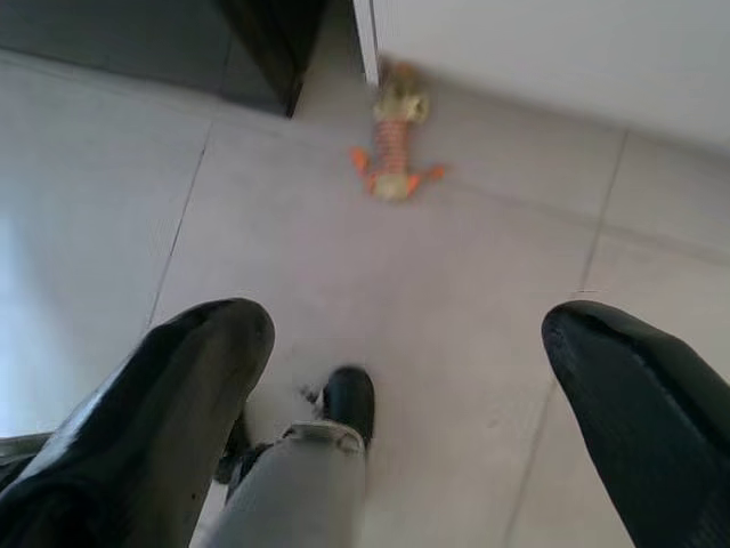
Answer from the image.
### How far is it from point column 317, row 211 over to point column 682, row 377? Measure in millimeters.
615 millimeters or so.

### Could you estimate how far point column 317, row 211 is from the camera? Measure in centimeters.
I'd say 66.1 centimeters.

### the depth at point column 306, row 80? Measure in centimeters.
The depth is 66.6 centimeters.

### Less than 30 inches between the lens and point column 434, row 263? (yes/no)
yes

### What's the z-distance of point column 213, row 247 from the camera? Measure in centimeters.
Maybe 66.2 centimeters.

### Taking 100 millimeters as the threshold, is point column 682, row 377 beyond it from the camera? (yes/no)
no

